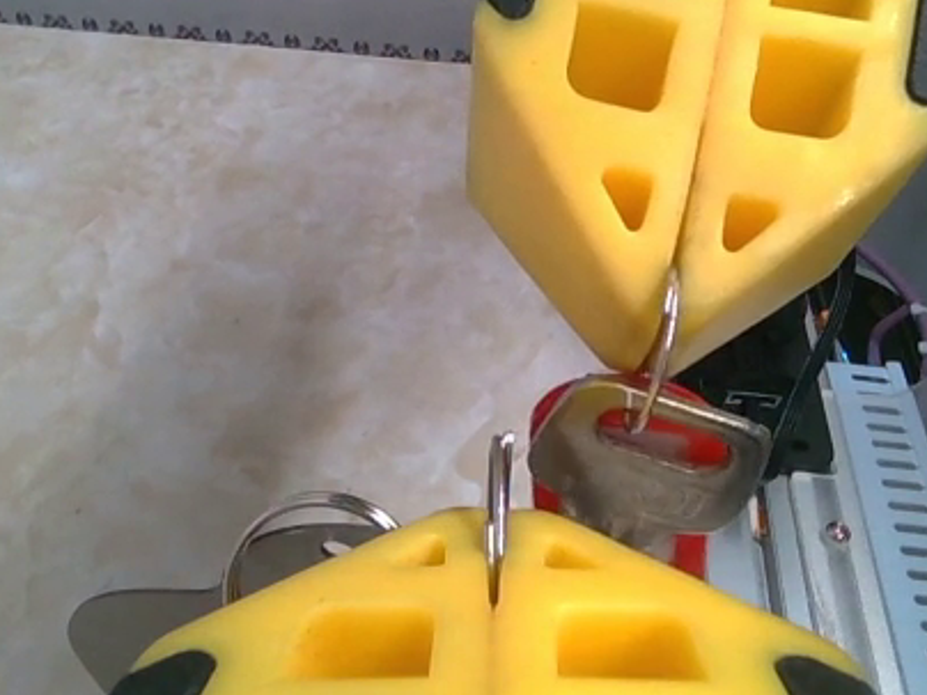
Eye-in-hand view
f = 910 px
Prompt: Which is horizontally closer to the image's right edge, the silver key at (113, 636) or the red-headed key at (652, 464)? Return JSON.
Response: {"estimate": "the red-headed key"}

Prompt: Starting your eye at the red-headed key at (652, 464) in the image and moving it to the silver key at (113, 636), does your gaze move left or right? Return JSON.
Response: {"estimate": "left"}

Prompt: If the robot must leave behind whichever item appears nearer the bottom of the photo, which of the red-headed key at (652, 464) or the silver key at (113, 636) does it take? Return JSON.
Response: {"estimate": "the red-headed key"}

